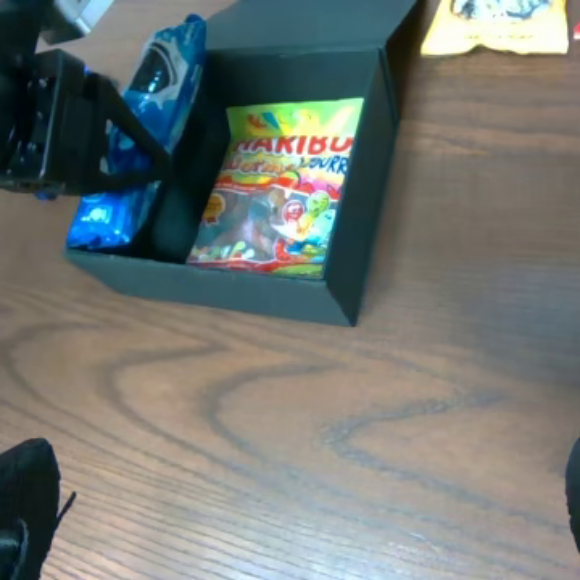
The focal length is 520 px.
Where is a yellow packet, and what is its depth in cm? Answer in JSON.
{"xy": [519, 26], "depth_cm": 41.0}
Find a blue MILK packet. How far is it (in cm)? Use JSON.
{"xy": [165, 86], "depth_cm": 34.9}
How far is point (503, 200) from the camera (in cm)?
37.4
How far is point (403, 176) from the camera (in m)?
0.407
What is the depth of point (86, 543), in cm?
36.1
